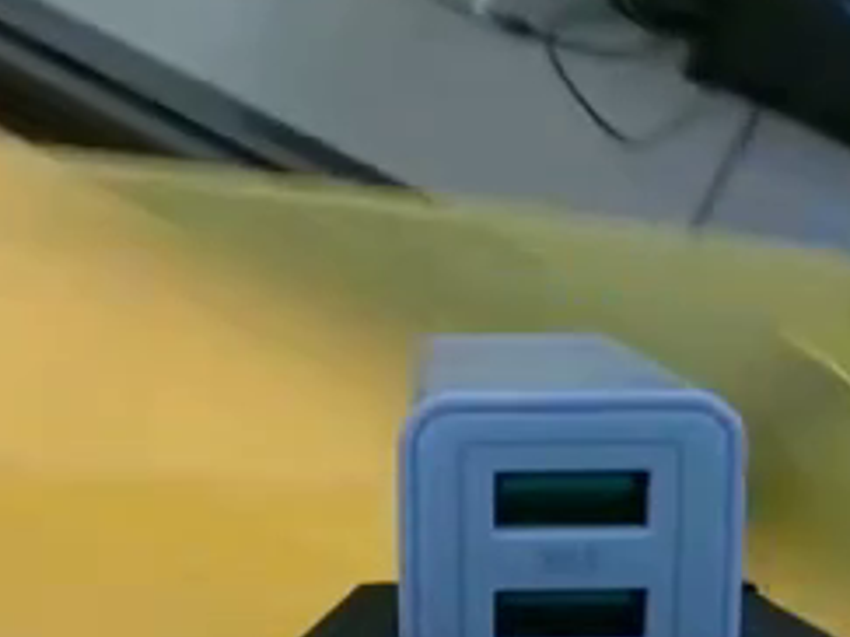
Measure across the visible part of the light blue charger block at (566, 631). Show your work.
Physical size ≈ 2.6 cm
Edges: (404, 631), (736, 631)
Size in pixels = 736 − 404 = 332 px
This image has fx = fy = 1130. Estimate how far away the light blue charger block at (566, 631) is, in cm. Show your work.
Depth = focal length × physical size ÷ size in pixels = 1130 × 2.6 ÷ 332 = 8.8 cm
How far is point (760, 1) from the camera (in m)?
2.093
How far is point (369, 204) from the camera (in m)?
0.181
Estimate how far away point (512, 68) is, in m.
2.036
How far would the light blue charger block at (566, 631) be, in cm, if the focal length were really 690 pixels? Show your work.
Depth = focal length × physical size ÷ size in pixels = 690 × 2.6 ÷ 332 = 5.4 cm
